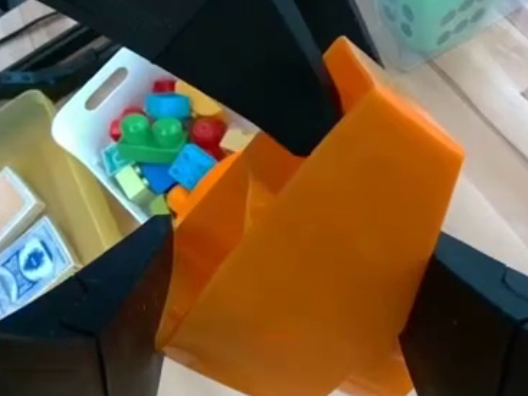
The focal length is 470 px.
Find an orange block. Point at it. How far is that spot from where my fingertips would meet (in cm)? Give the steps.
Where the fingertips would meet: at (285, 237), depth ≈ 10.9 cm
Orange block: at (304, 249), depth ≈ 8.1 cm
Forward = object depth - fingertip depth = 8.1 - 10.9 = -2.8 cm
Right of the fingertips ≈ 0.1 cm
Down from the fingertips ≈ -0.3 cm
Distance = √(forward² + right² + down²) = √((-2.8)² + 0.1² + (-0.3)²) = 2.8 cm
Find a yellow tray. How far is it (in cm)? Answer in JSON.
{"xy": [9, 140], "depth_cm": 52.5}
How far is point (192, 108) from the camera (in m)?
0.465
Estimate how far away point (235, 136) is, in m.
0.441
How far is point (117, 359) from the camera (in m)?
0.067
